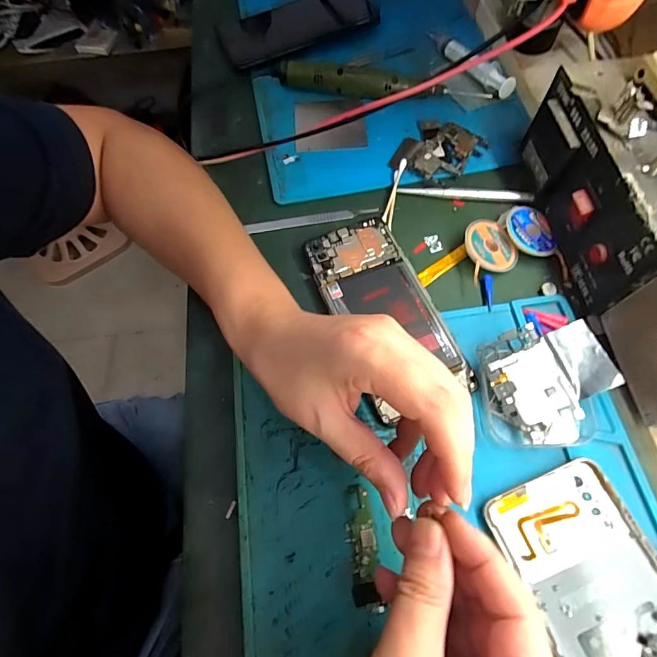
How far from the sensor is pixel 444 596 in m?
0.163

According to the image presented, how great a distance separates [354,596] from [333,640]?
0.024 metres

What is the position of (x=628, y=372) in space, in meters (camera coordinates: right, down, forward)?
(0.196, 0.029, 0.261)

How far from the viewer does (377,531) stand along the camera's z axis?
238mm

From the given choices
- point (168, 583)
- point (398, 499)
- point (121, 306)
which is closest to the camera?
point (398, 499)

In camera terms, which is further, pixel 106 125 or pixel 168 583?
pixel 168 583

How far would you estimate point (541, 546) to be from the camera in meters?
0.231

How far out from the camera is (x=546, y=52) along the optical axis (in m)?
0.388

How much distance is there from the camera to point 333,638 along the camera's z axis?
21.8 cm

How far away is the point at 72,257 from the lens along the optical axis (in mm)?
1207

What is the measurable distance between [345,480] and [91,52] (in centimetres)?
98.8

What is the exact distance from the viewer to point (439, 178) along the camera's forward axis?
0.350 meters

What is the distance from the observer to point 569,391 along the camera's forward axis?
25.1 cm

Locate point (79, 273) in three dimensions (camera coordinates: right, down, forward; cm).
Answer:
(-75.7, -16.7, 121.2)

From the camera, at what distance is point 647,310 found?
0.249 m

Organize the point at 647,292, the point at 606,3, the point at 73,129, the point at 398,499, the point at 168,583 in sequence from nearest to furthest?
the point at 398,499 → the point at 606,3 → the point at 647,292 → the point at 73,129 → the point at 168,583

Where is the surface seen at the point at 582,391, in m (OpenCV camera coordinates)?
(0.159, 0.040, 0.249)

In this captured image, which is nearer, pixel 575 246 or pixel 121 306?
pixel 575 246

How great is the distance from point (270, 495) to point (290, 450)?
1.16 inches

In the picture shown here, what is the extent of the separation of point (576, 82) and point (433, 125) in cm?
13.0

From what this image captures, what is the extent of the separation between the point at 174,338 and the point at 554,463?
111.9cm

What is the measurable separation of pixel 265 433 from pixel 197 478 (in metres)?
0.052

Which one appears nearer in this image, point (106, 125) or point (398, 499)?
point (398, 499)
